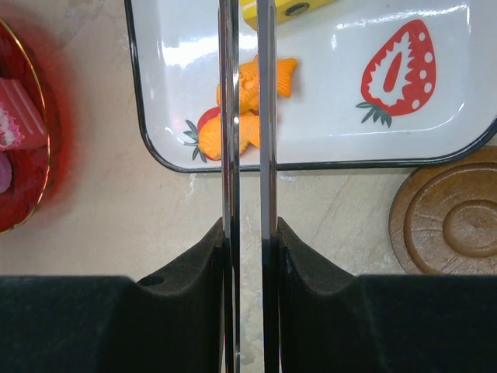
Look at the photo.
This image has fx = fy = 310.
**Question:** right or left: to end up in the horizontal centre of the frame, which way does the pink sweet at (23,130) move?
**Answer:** right

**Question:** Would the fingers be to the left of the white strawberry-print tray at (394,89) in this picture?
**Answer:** yes

